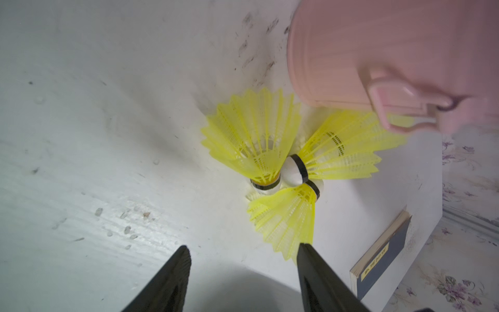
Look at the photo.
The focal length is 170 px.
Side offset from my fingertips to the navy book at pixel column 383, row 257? 29.4 cm to the right, approximately.
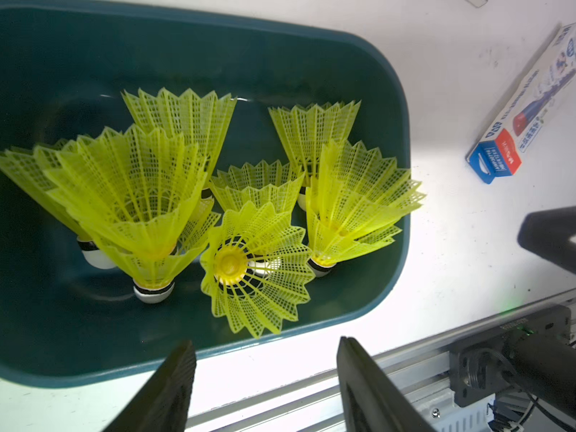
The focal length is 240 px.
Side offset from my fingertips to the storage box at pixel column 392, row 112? 7.9 cm to the right, approximately.
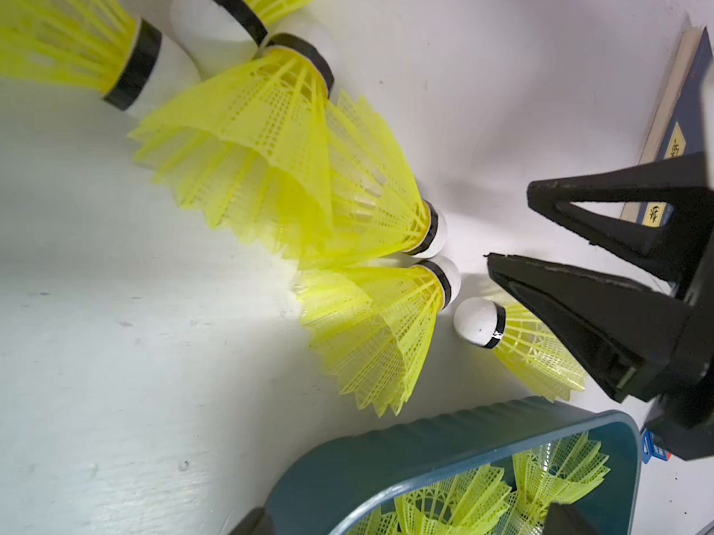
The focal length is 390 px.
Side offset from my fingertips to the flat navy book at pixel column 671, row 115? 21.1 cm to the right, approximately.
